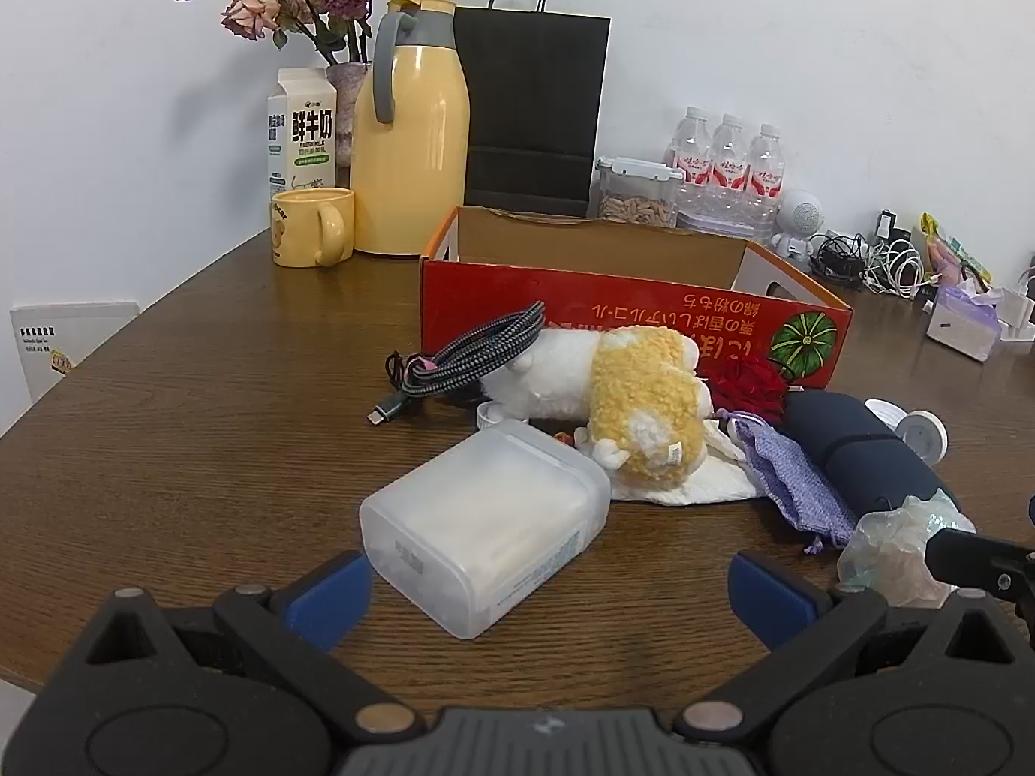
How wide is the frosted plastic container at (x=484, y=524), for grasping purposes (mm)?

65 millimeters

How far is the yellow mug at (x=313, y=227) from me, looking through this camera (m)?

0.530 meters

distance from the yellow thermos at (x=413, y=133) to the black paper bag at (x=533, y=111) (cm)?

20.0 centimeters

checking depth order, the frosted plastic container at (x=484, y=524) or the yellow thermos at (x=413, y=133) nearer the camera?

the frosted plastic container

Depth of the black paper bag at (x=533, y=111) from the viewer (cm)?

66.5 centimeters

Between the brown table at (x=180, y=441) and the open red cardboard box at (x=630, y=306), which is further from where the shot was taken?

the open red cardboard box

